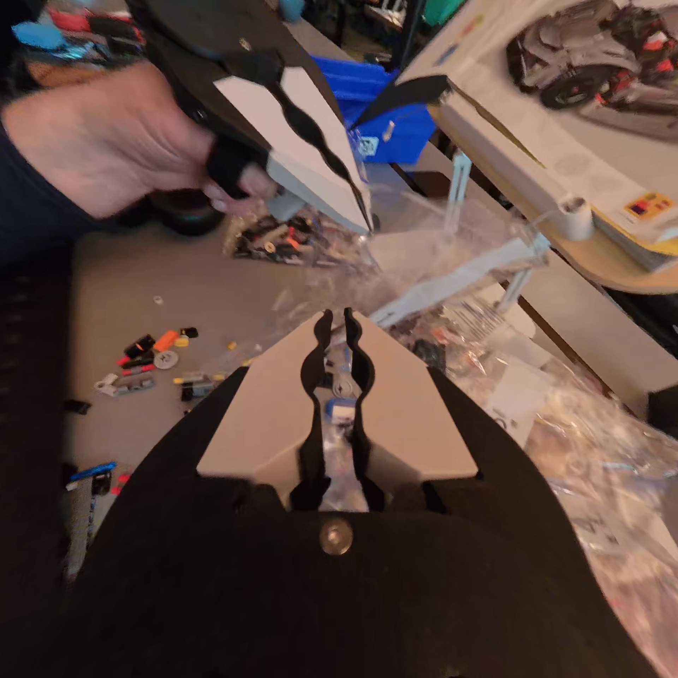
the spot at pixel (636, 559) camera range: 8.2 inches
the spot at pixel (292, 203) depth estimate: 7.0 inches
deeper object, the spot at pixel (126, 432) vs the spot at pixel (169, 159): The spot at pixel (126, 432)
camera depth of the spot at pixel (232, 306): 12.1 inches
